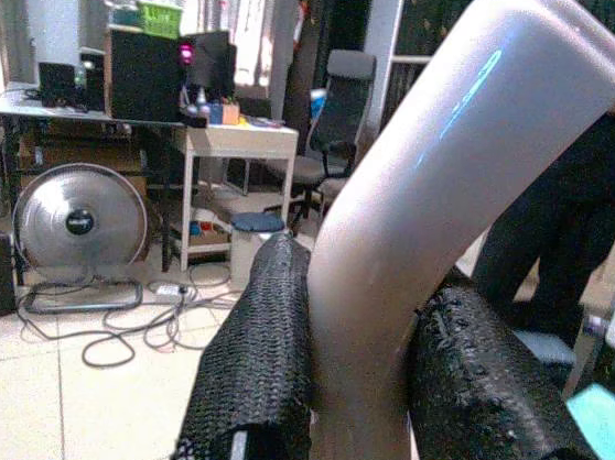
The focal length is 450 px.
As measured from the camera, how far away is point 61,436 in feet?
3.479

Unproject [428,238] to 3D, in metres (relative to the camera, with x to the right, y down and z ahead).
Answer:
(0.018, 0.001, 0.067)

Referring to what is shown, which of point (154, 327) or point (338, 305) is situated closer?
point (338, 305)

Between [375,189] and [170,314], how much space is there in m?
1.649

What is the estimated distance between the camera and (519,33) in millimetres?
62

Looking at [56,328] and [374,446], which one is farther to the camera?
[56,328]

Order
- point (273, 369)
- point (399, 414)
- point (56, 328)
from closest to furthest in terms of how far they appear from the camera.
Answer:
point (273, 369), point (399, 414), point (56, 328)

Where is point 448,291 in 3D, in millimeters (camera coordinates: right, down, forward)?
(22, 10, 70)

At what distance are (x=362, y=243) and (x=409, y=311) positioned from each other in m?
0.013

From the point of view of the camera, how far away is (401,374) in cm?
7.5

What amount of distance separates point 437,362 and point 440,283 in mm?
15

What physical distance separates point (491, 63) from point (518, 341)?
40mm

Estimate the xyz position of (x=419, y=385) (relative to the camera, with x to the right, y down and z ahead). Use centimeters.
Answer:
(1.6, 2.3, 6.5)

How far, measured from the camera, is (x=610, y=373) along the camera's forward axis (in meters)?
1.036

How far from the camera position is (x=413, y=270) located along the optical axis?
2.68 inches

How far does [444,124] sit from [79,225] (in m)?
1.630

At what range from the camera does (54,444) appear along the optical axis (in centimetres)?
103.9

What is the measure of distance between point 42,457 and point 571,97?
4.093 ft

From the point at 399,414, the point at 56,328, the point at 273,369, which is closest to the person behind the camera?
the point at 273,369

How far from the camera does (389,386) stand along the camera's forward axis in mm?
75

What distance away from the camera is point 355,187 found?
0.073m

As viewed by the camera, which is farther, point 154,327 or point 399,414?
point 154,327

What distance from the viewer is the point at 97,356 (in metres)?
1.344
